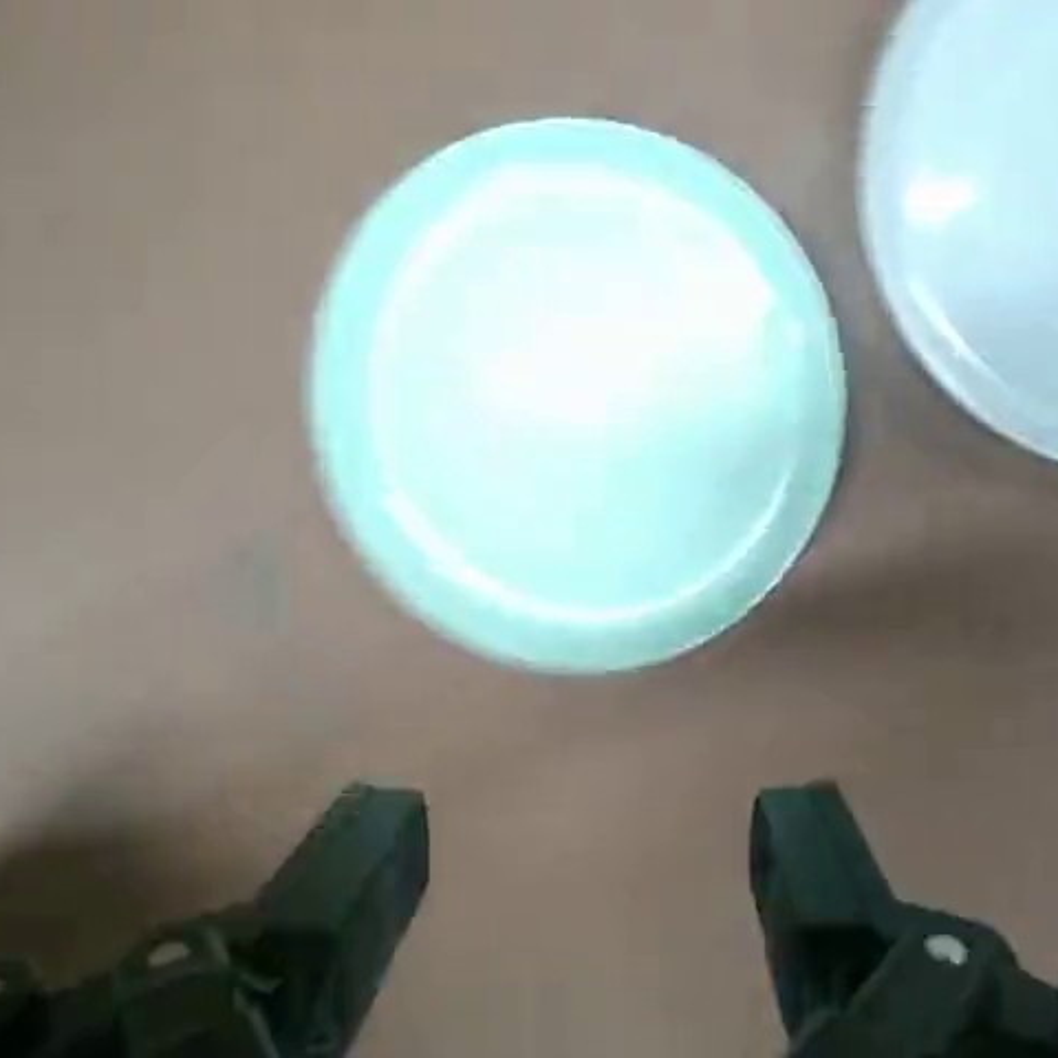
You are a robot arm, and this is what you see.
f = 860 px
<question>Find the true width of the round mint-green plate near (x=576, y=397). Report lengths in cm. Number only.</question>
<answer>19.1</answer>
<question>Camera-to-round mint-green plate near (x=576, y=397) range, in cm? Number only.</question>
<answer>30.2</answer>
